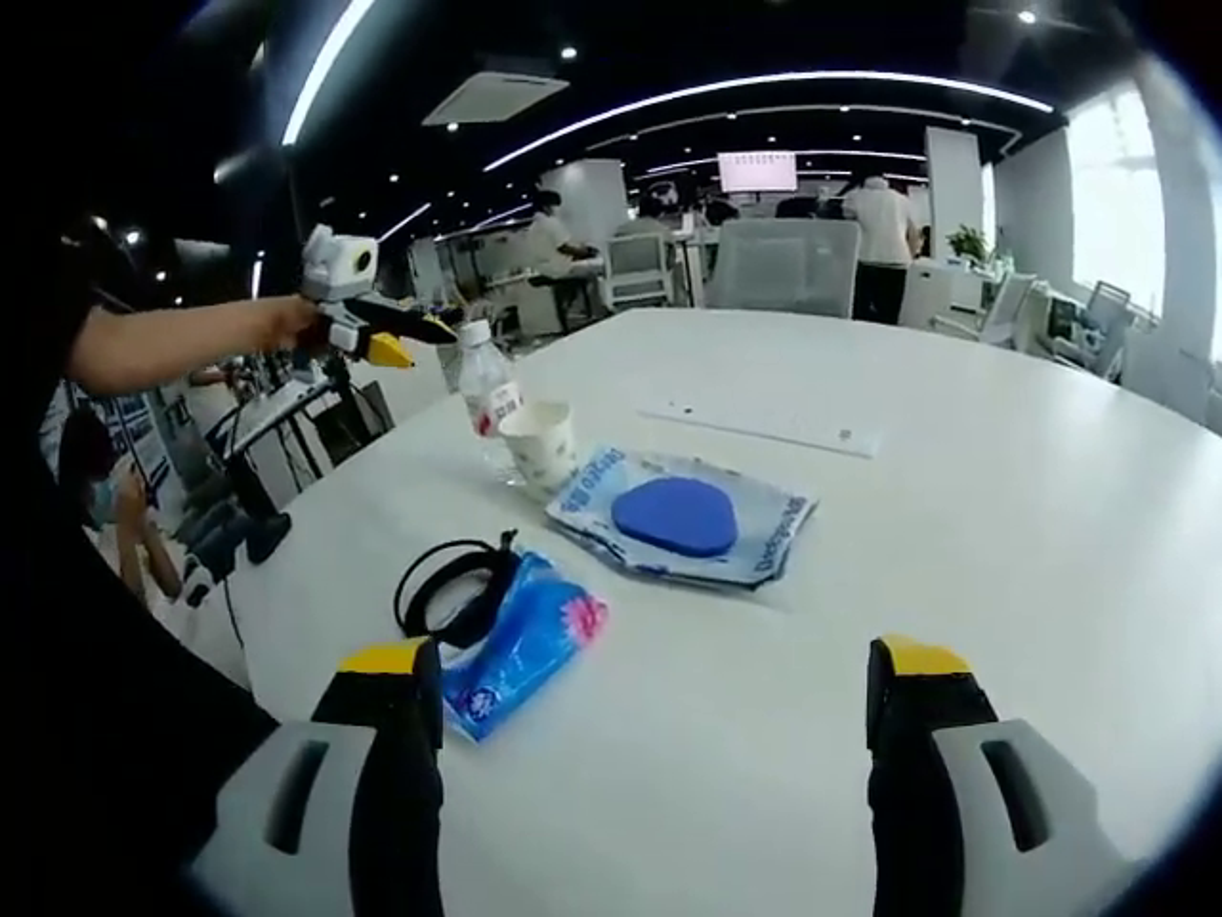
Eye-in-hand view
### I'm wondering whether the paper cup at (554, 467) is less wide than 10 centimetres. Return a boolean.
True

